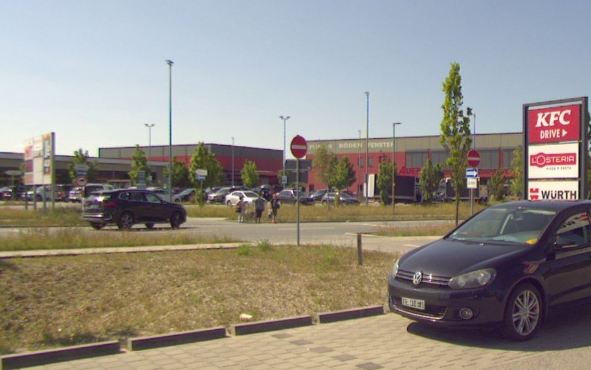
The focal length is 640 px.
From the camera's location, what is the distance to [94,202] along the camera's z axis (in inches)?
1055

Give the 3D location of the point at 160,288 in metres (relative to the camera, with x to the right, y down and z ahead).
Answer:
(-2.34, 1.78, 11.96)

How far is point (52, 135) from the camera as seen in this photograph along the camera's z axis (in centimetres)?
3831

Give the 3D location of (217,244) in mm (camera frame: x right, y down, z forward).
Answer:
(-2167, 1658, 19170)

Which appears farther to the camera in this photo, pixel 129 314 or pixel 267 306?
pixel 129 314

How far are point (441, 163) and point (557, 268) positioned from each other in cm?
2109

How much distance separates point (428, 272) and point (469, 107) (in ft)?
69.7

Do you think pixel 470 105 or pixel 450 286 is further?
pixel 470 105

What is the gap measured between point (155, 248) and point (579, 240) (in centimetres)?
1215

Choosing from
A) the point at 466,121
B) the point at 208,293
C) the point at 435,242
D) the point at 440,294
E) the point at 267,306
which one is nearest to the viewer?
the point at 440,294

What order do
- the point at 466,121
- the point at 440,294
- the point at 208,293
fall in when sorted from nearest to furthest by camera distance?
the point at 440,294 → the point at 208,293 → the point at 466,121

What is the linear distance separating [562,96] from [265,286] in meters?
13.2

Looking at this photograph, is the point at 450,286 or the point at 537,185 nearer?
the point at 450,286

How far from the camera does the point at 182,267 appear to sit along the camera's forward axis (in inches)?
513

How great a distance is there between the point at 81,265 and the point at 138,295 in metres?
2.38

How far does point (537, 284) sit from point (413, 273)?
4.62 feet

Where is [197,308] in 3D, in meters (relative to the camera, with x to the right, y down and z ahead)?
(-1.30, 1.62, 9.06)

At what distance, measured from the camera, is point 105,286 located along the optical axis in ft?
41.9

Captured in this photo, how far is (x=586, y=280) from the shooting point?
722 cm

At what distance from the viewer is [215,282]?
11.3 metres

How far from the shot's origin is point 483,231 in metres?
8.25

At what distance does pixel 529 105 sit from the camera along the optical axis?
20.8 m

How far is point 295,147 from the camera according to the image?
56.8 feet
